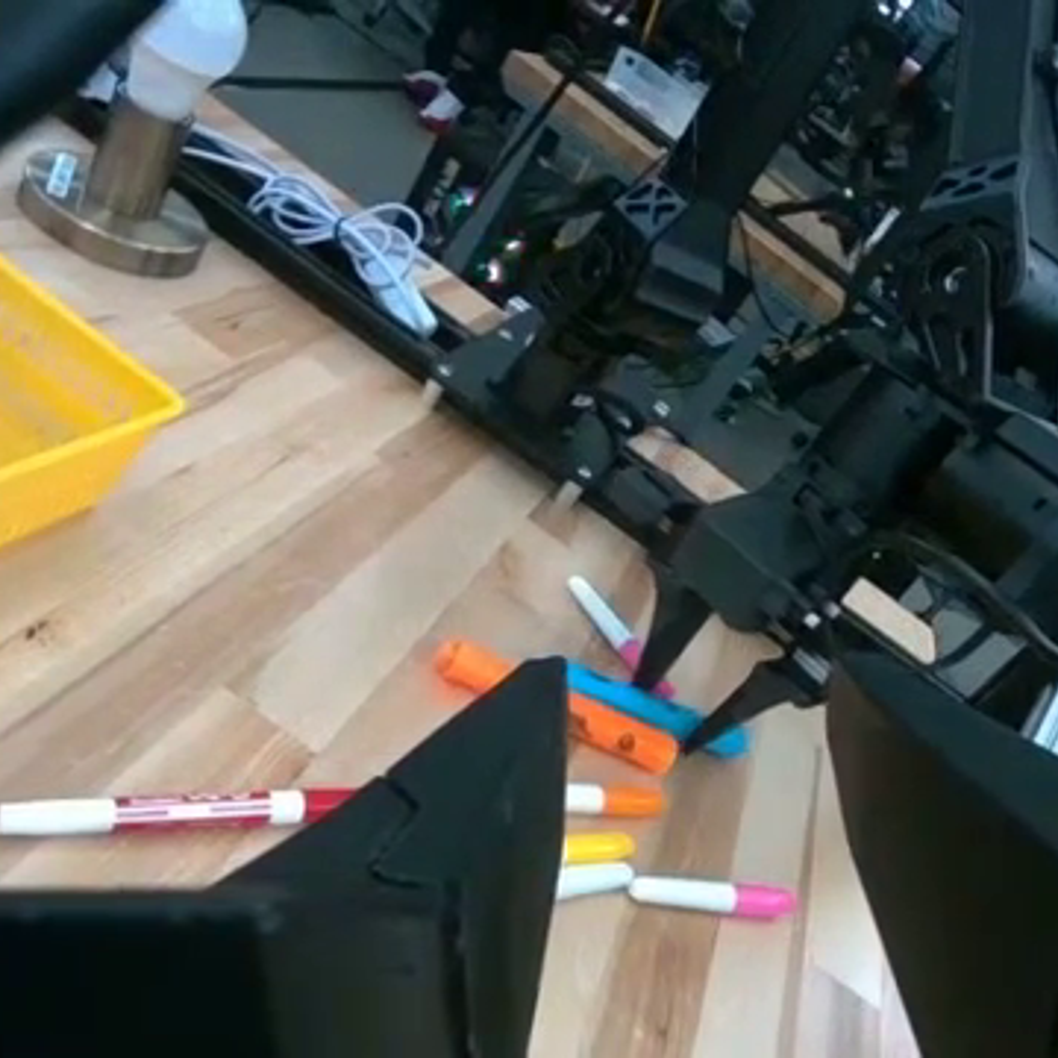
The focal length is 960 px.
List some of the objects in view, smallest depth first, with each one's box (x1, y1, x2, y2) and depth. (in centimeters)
1. pink marker: [629, 876, 796, 920]; 40.1 cm
2. orange marker: [564, 782, 664, 817]; 40.6 cm
3. lamp with light bulb: [18, 0, 247, 276]; 52.4 cm
4. white power cord: [185, 126, 438, 338]; 64.9 cm

